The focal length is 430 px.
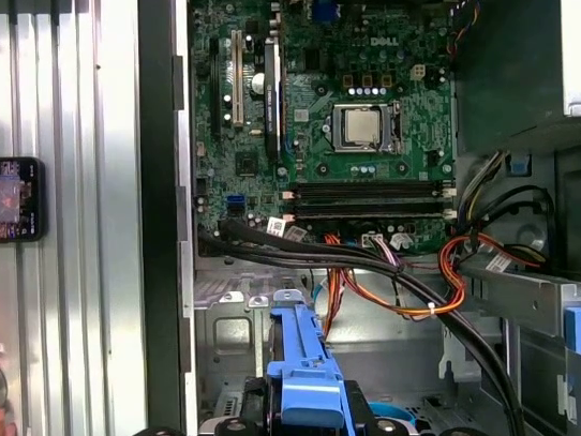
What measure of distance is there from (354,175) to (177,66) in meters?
0.206

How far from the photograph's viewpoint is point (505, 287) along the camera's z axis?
0.324 m

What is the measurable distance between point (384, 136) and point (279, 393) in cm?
31.3

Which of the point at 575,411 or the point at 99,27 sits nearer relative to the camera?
the point at 575,411

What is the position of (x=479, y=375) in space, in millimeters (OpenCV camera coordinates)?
(162, 135, 360)

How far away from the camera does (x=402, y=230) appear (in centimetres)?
39.5

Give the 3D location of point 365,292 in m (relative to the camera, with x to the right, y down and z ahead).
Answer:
(0.059, 0.059, 0.334)

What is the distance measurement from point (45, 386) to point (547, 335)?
433 mm

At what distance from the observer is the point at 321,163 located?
400 mm

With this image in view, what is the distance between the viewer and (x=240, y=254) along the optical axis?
33.5cm

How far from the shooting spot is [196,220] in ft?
1.281

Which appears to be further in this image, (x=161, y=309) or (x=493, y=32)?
(x=493, y=32)

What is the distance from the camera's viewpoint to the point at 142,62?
237 millimetres

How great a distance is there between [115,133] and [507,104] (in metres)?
0.347

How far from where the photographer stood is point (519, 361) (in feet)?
1.009

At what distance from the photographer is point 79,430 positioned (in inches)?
15.75

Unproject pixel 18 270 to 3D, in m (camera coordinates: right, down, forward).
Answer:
(-0.263, 0.051, 0.399)

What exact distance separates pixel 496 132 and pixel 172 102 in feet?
0.844

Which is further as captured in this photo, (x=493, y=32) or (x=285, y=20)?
(x=285, y=20)

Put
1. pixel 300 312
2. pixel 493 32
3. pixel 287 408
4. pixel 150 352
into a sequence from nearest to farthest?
pixel 287 408, pixel 300 312, pixel 150 352, pixel 493 32

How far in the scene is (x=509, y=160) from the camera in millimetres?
419

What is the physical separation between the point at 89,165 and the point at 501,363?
391 mm

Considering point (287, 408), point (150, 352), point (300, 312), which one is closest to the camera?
point (287, 408)
